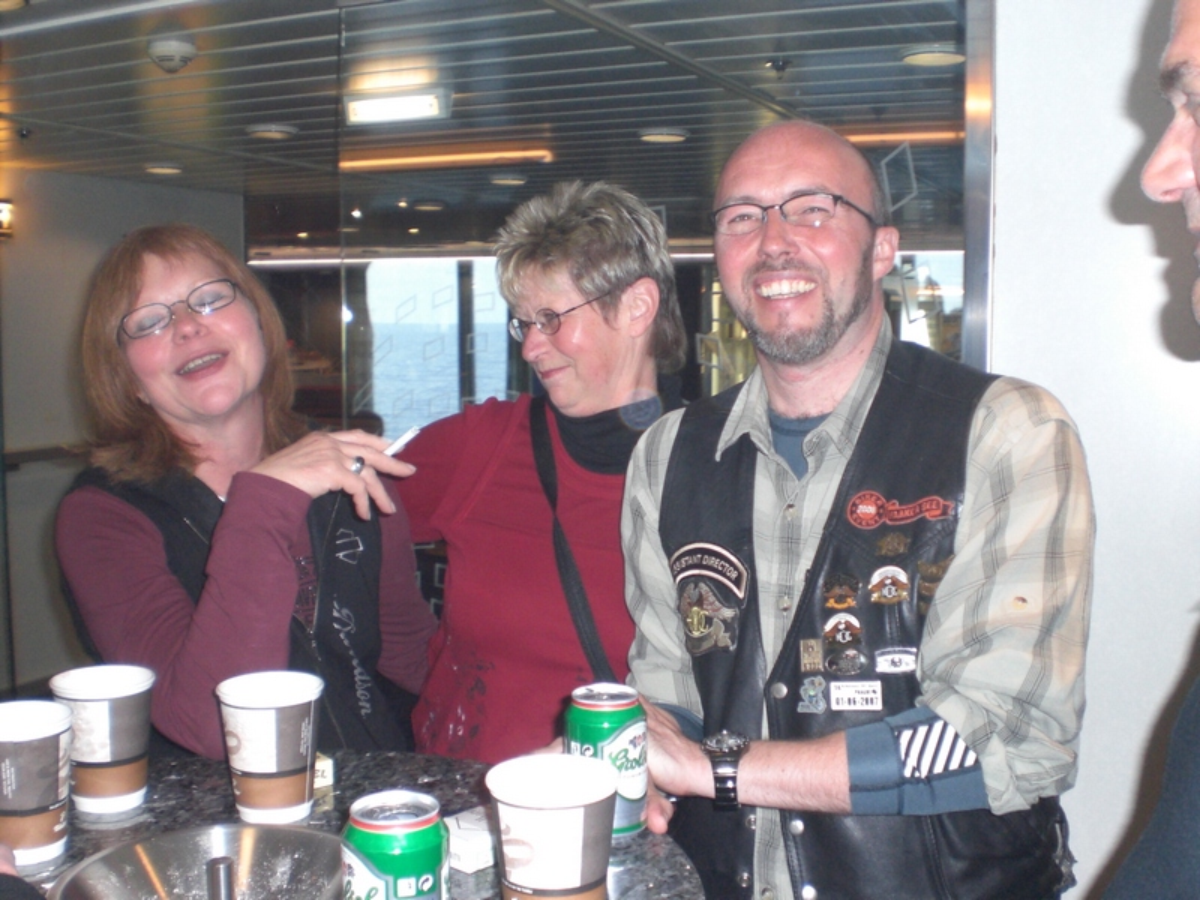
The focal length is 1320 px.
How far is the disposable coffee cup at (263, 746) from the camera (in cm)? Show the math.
Endpoints: (269, 671), (268, 823)
Physical span ≈ 12.8 cm
Span in the image = √((269 − 268)² + (823 − 671)²) = 152 px
Distance = focal length × physical span ÷ span in the image = 1320 × 12.8 ÷ 152 = 111.2 cm
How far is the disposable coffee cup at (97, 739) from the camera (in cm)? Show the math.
Endpoints: (102, 665), (102, 813)
Physical span ≈ 12.6 cm
Span in the image = 813 − 665 = 148 px
Distance = focal length × physical span ÷ span in the image = 1320 × 12.6 ÷ 148 = 112.4 cm
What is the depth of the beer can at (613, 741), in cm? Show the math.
Endpoints: (610, 682), (613, 836)
Physical span ≈ 12.5 cm
Span in the image = √((613 − 610)² + (836 − 682)²) = 154 px
Distance = focal length × physical span ÷ span in the image = 1320 × 12.5 ÷ 154 = 107.1 cm
